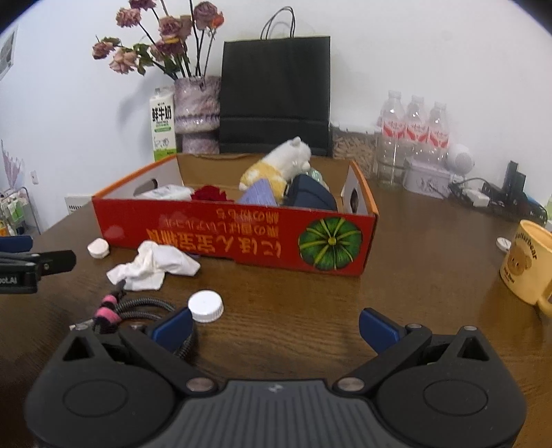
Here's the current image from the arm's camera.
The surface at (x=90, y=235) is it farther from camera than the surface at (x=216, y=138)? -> no
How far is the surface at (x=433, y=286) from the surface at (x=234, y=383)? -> Best guess: 25.8 centimeters.
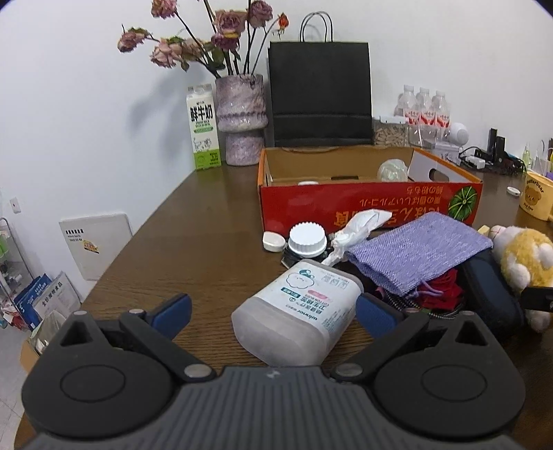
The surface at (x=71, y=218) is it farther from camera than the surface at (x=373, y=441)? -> yes
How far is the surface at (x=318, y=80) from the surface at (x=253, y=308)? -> Best guess: 58.6 centimeters.
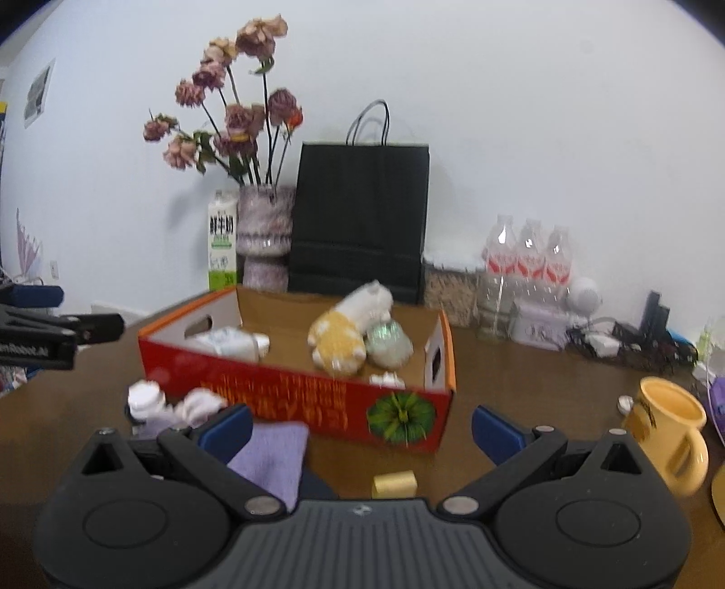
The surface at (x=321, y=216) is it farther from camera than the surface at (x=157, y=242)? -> no
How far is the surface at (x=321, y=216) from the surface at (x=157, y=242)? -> Best guess: 60.2 centimeters.
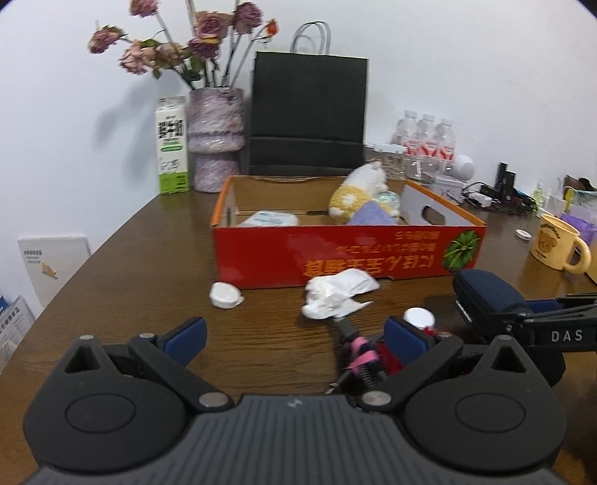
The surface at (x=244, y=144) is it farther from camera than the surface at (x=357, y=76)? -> yes
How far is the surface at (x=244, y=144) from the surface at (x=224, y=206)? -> Best guess: 33.8 centimeters.
